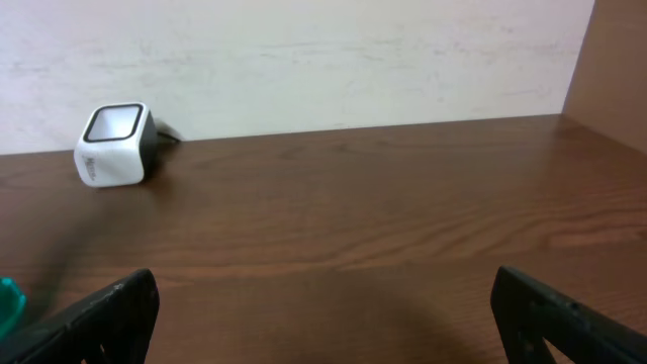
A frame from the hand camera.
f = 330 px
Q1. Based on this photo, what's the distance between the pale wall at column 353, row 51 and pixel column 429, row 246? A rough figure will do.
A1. 14 inches

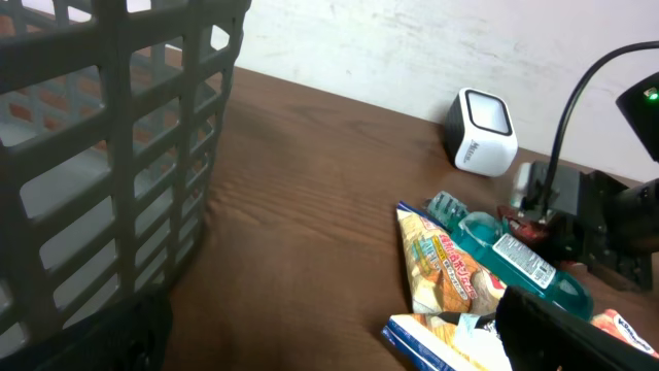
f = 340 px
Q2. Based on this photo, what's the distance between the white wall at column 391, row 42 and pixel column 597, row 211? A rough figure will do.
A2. 15 inches

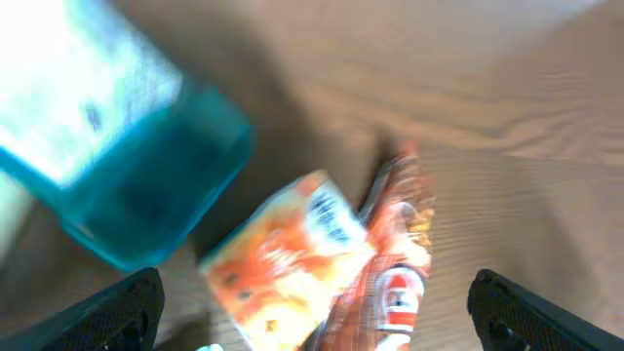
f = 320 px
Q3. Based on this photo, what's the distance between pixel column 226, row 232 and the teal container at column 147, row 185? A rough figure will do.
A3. 2 inches

